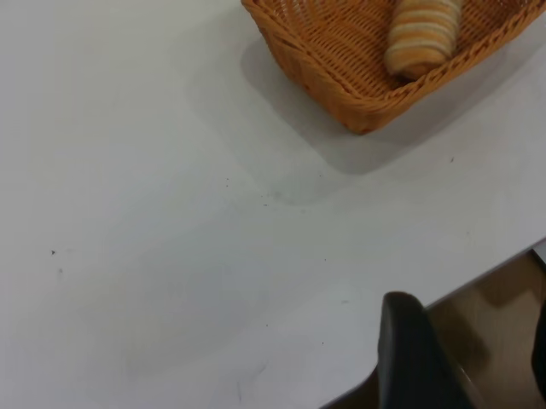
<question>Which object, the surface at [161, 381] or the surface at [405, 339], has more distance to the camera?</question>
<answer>the surface at [161, 381]</answer>
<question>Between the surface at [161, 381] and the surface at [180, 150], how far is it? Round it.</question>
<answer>22 centimeters</answer>
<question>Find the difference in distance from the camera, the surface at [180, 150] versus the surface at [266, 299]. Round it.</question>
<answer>7 centimeters</answer>
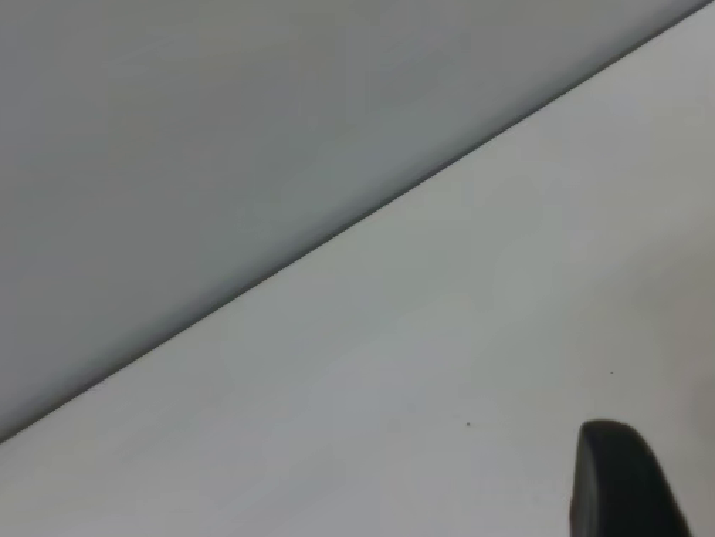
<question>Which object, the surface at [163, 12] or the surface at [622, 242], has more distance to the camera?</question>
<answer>the surface at [622, 242]</answer>
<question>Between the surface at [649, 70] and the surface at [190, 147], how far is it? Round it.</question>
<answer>27 centimeters</answer>
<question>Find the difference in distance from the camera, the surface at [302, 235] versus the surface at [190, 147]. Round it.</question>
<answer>10 centimeters</answer>
